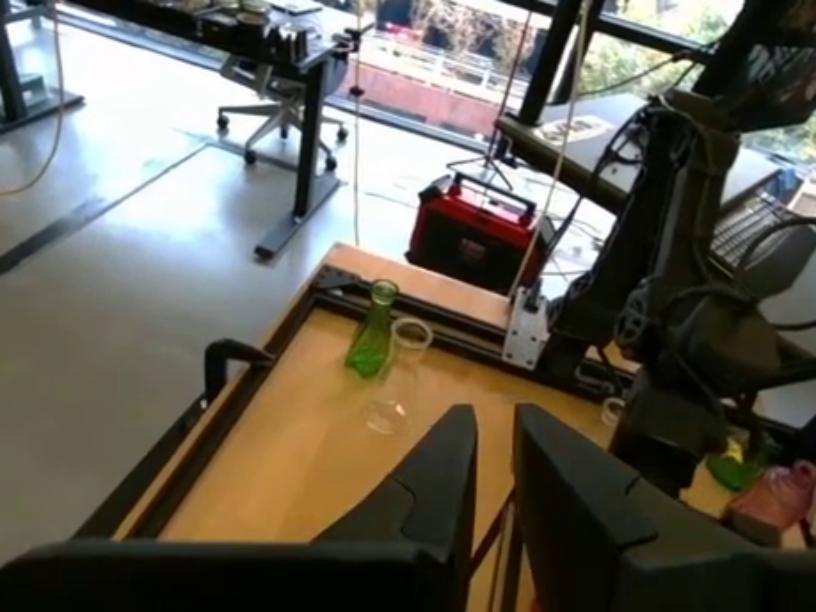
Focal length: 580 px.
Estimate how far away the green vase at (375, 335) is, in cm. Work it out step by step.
Physical size ≈ 13.2 cm
Endpoints: (360, 377), (394, 283)
Size in pixels = √((394 − 360)² + (377 − 283)²) = 100 px
Distance from the camera = focal length × physical size / size in pixels = 580 × 13.2 / 100 = 76.6 cm
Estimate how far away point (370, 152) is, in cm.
326.2
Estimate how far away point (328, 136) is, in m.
3.167
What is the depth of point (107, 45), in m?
3.523
